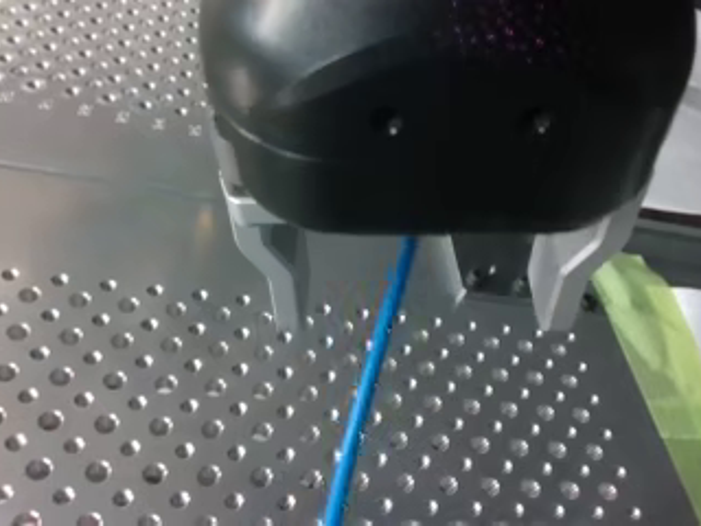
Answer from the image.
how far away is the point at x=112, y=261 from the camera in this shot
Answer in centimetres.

Roughly 31.5 cm.

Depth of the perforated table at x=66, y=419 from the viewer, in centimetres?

Roughly 25.8 cm.

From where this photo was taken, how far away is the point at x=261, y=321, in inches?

Roughly 12.5 in.

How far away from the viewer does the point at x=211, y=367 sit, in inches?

Roughly 11.4 in.

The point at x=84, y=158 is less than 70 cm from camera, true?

Yes.

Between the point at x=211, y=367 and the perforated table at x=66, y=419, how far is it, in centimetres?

Roughly 6.0 cm.

